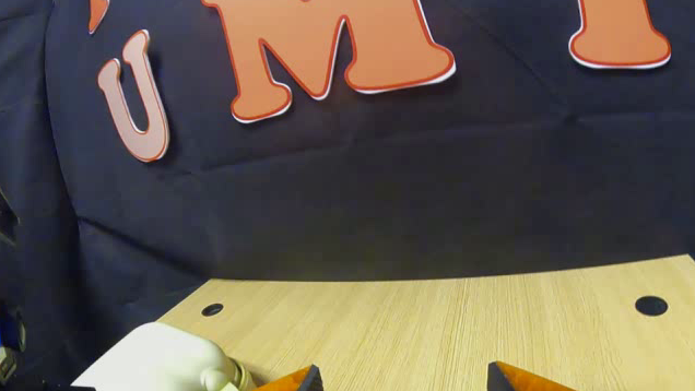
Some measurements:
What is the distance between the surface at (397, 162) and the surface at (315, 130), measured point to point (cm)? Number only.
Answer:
13.3
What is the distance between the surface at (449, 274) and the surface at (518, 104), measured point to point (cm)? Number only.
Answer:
34.2
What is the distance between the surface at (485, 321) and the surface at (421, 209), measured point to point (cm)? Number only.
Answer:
21.6
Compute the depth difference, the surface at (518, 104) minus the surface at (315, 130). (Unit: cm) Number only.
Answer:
-11.7
